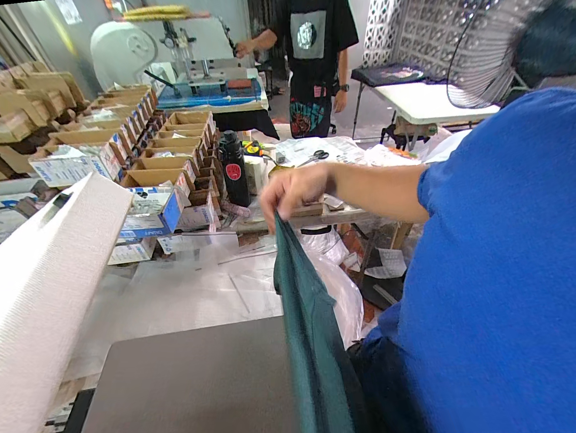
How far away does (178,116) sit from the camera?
3.374 ft

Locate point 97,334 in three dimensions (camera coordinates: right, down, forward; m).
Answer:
(-0.487, 0.302, 0.620)

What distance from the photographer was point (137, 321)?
0.63m

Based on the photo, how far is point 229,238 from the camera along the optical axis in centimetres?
76.0

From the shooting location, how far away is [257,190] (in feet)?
3.15

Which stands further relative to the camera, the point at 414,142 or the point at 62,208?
the point at 414,142

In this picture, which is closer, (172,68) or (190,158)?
(190,158)

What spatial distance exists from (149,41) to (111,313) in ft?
3.95

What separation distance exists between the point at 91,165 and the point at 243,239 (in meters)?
0.46

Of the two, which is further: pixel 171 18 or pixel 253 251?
pixel 171 18

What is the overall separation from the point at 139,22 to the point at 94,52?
429 millimetres

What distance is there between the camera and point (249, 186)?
94.5cm

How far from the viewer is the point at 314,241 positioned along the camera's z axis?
1433 millimetres

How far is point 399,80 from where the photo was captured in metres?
2.20

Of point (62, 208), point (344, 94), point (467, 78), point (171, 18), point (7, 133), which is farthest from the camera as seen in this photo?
point (344, 94)

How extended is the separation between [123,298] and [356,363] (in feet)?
2.07

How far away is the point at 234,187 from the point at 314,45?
53.97 inches

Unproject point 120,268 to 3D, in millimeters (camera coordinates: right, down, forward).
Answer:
(-510, 159, 737)

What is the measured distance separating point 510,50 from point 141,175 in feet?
3.48

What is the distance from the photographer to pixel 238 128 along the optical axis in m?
1.42

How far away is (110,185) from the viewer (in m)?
0.24

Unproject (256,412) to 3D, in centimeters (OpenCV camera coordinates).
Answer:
(-5.4, 33.2, 41.0)

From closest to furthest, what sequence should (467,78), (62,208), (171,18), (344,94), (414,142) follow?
(62,208) → (467,78) → (171,18) → (344,94) → (414,142)
